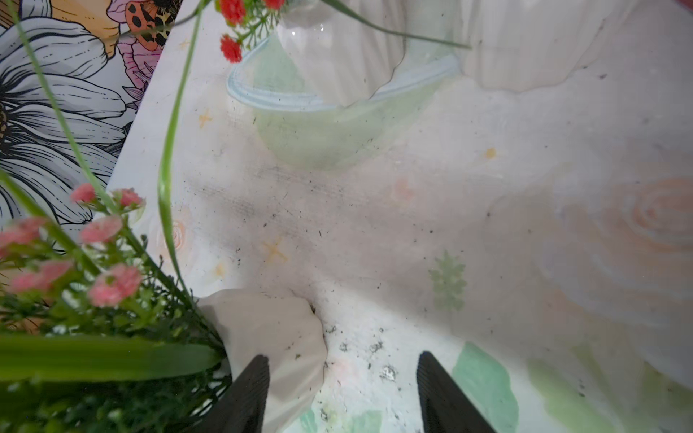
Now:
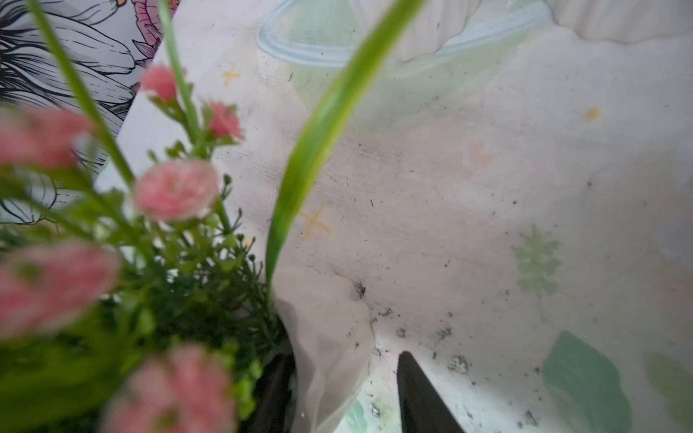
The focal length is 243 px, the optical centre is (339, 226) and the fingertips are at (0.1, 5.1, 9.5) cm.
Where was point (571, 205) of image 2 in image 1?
[474, 233]
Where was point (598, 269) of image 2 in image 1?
[494, 288]
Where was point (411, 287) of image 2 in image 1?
[351, 307]
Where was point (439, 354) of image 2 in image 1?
[373, 365]
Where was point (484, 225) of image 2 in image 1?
[408, 251]
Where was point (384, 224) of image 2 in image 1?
[329, 252]
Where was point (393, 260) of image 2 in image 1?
[337, 283]
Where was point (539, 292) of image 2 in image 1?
[450, 308]
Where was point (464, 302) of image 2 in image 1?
[392, 319]
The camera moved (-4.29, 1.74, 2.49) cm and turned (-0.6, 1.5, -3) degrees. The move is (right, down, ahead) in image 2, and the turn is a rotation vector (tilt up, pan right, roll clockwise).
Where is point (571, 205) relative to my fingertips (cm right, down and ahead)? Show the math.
Same point in image 1: (474, 233)
Lens distortion: small
With the camera's turn undone = (474, 233) rotated by (0.6, -1.5, 3) degrees = (465, 237)
Shift in x = 465 - 571 = -106 px
Pixels from centre = 465 - 339 = 126 px
Depth = (focal length * move right - pixels from centre * move ahead) / shift = (243 * (-4.29) - 126 * 2.49) / (-106) = (-1042.47 - 313.74) / (-106) = -1356.21 / (-106) = 12.8 cm
Right of the camera = (x - centre x) * depth / focal length = (571 - 339) * 12.8 / 243 = 12.2 cm
Down from the camera = (y - centre y) * depth / focal length = (205 - 226) * 12.8 / 243 = -1.1 cm
Offset = (right, down, depth) - fingertips = (12.2, -1.1, 12.8) - (0.1, 5.1, 9.5) = (12.1, -6.2, 3.3) cm
Between the fingers? no
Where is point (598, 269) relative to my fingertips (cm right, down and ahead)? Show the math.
Same point in image 1: (494, 288)
Lens distortion: small
With the camera's turn undone = (494, 288) rotated by (0.6, -1.5, 3) degrees = (481, 292)
Shift in x = 481 - 598 = -117 px
Pixels from centre = 481 - 339 = 142 px
Depth = (focal length * move right - pixels from centre * move ahead) / shift = (243 * (-4.29) - 142 * 2.49) / (-117) = (-1042.47 - 353.58) / (-117) = -1396.05 / (-117) = 11.9 cm
Right of the camera = (x - centre x) * depth / focal length = (598 - 339) * 11.9 / 243 = 12.7 cm
Down from the camera = (y - centre y) * depth / focal length = (269 - 226) * 11.9 / 243 = 2.1 cm
Offset = (right, down, depth) - fingertips = (12.7, 2.1, 11.9) - (0.1, 5.1, 9.5) = (12.6, -3.0, 2.4) cm
Between the fingers? no
